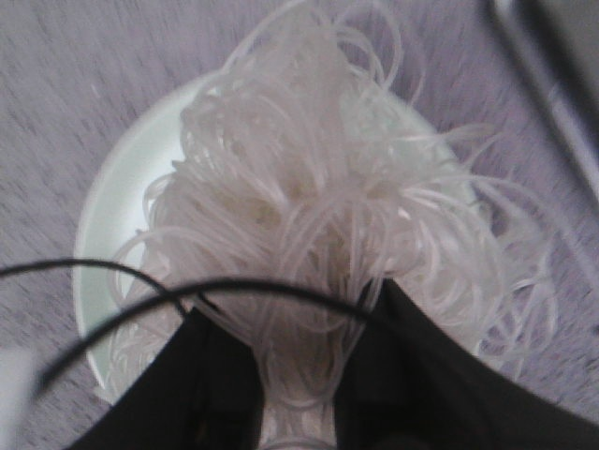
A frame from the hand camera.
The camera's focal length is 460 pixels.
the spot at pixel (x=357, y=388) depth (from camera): 7.9 centimeters
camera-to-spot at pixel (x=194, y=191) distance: 11.8 centimeters
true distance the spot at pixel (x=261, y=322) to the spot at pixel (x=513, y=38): 19.9 centimeters
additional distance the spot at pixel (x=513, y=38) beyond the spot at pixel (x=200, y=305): 12.8 centimeters
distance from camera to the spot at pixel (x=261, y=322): 9.3 centimeters
